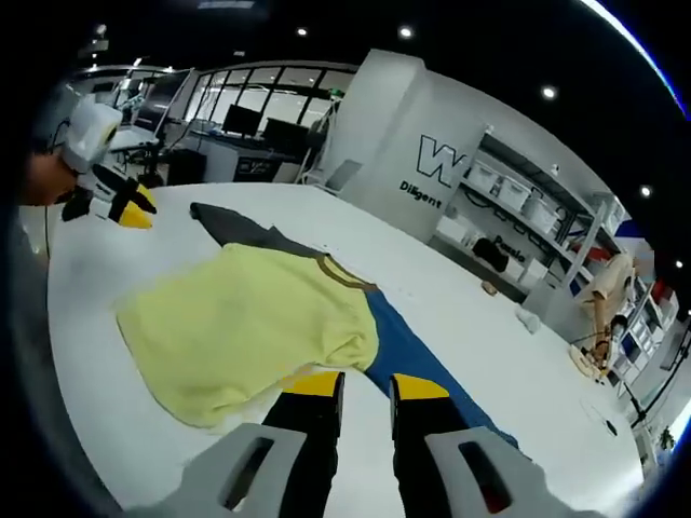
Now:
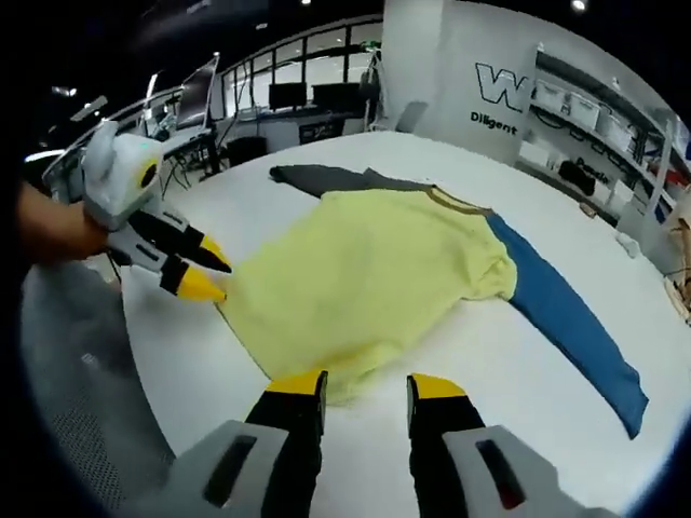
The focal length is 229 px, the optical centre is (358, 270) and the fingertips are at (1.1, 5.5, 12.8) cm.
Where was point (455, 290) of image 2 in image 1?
[306, 356]
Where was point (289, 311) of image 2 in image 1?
[170, 342]
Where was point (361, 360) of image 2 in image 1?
[218, 395]
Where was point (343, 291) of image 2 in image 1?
[212, 336]
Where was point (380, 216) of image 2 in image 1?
[263, 278]
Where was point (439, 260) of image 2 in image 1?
[303, 326]
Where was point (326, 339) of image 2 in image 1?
[194, 373]
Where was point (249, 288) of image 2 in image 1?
[143, 312]
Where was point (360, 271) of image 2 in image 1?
[229, 325]
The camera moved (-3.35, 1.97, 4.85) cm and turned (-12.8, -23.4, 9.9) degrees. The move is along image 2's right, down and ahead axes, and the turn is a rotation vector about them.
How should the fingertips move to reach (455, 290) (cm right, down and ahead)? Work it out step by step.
Same point in image 1: (306, 356)
Lens distortion: too large to triangulate
Depth by eye ≈ 18.7 cm
Right of the camera ≈ 8.4 cm
Down from the camera ≈ 1.8 cm
From the fingertips = (right, down, depth) - fingertips = (8.4, 1.8, 18.7) - (1.1, 5.5, 12.8) = (7.3, -3.7, 5.9) cm
Is that point where the fingertips would close? no
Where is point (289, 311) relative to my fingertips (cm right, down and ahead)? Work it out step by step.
Same point in image 1: (170, 342)
Lens distortion: too large to triangulate
Depth by eye ≈ 18.1 cm
Right of the camera ≈ -5.7 cm
Down from the camera ≈ 3.4 cm
From the fingertips = (right, down, depth) - fingertips = (-5.7, 3.4, 18.1) - (1.1, 5.5, 12.8) = (-6.8, -2.1, 5.3) cm
Is that point where the fingertips would close? no
